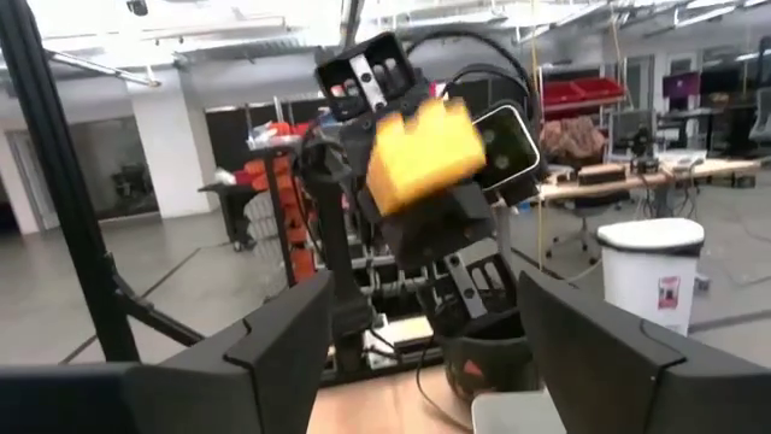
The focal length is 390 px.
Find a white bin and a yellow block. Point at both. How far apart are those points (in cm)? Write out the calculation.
White bin: pixel (652, 247), depth ≈ 177.9 cm
Yellow block: pixel (427, 156), depth ≈ 15.6 cm
Gap in the image plane ≈ 121.4 cm
Depth gap = 177.9 − 15.6 = 162.3 cm
Distance = √(gap in the image plane² + depth gap²) = √(121.4² + 162.3²) = 202.7 cm
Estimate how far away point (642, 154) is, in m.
2.825
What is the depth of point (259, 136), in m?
2.507
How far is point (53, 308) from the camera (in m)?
3.397
